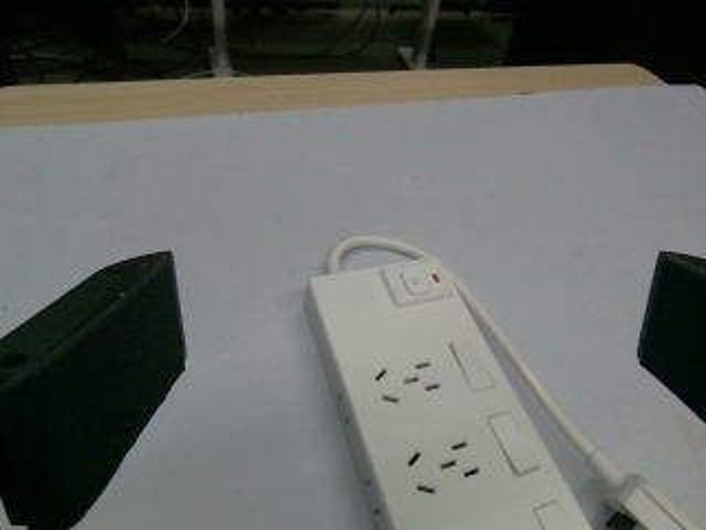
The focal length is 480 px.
Next: depth of the spot at pixel (197, 210) minus depth of the spot at pixel (373, 451).
(A) 51 millimeters
(B) 122 millimeters
(C) 79 millimeters
(D) 33 millimeters
-> (B)
For this image, determine the depth of the spot at pixel (614, 122).
(A) 327 millimeters
(B) 503 millimeters
(C) 772 millimeters
-> (B)
how far apart the spot at pixel (614, 122) and the spot at pixel (587, 425)
(A) 667 millimeters
(B) 374 millimeters
-> (B)
